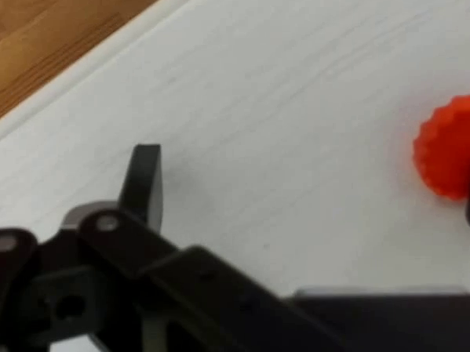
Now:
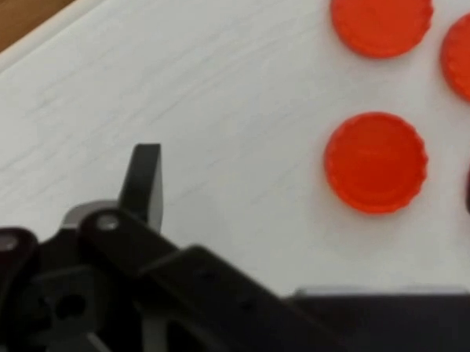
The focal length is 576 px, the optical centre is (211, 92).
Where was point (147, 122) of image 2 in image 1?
[279, 103]
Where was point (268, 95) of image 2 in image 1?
[418, 73]
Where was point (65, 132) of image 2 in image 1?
[191, 112]
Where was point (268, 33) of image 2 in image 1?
[419, 1]
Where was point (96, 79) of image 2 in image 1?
[223, 55]
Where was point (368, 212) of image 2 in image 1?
out of view
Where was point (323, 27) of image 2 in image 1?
out of view
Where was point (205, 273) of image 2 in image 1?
on the gripper
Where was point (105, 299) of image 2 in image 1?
on the gripper
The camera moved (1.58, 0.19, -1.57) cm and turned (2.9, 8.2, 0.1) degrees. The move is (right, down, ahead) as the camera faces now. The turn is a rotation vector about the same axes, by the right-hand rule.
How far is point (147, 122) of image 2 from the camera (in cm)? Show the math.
In image 1: (279, 103)
Lens distortion: small
With the camera's turn undone = (279, 103) rotated by (-2.9, -8.2, -0.1) degrees = (196, 132)
Disparity in x = 196 - 147 = 49 px
Pixels from centre = 196 - 211 = -15 px
Depth = (focal length * move right - pixels from centre * move ahead) / disparity = (576 * 1.58 - (-15) * (-1.57)) / 49 = (910.08 - 23.55) / 49 = 886.53 / 49 = 18.1 cm
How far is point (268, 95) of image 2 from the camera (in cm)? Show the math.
In image 1: (418, 73)
Lens distortion: small
With the camera's turn undone = (418, 73) rotated by (-2.9, -8.2, -0.1) degrees = (329, 102)
Disparity in x = 329 - 268 = 61 px
Pixels from centre = 329 - 211 = 118 px
Depth = (focal length * move right - pixels from centre * move ahead) / disparity = (576 * 1.58 - 118 * (-1.57)) / 61 = (910.08 - (-185.26)) / 61 = 1095.34 / 61 = 18.0 cm
